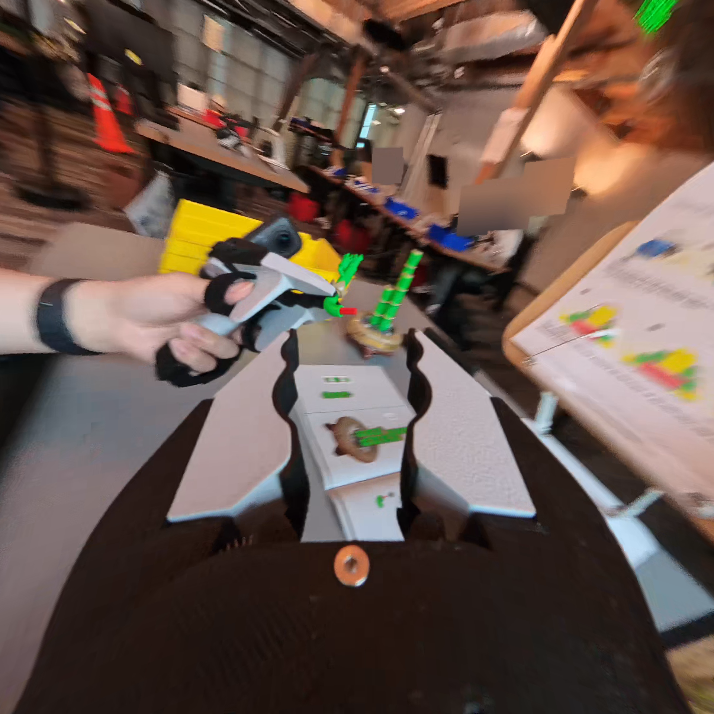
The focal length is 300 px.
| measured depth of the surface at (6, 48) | 11.3 feet |
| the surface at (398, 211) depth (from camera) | 9.5 feet |
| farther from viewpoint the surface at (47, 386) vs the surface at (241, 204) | the surface at (241, 204) |
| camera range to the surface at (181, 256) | 1.4 feet |
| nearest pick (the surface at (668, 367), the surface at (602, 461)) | the surface at (668, 367) |
